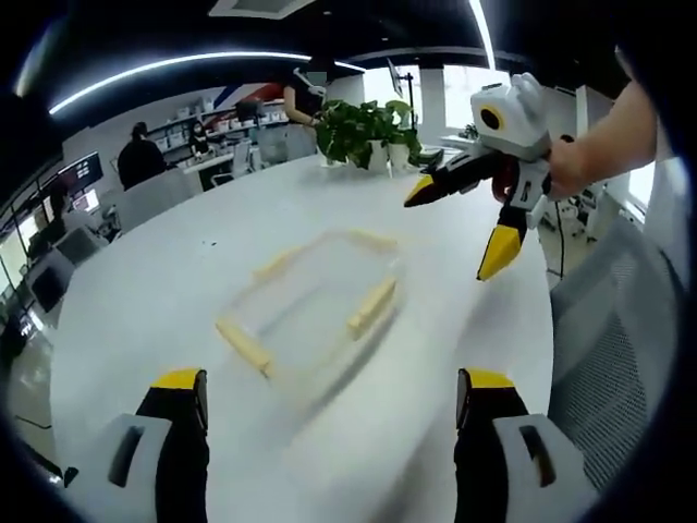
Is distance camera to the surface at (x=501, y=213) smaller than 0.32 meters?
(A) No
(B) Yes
(B)
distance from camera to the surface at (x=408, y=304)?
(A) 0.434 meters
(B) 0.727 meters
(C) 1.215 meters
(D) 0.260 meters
(D)
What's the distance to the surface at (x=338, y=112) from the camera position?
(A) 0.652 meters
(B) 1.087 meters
(A)
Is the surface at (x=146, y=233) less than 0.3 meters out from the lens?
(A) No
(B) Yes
(A)
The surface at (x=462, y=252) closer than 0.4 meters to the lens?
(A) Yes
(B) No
(A)
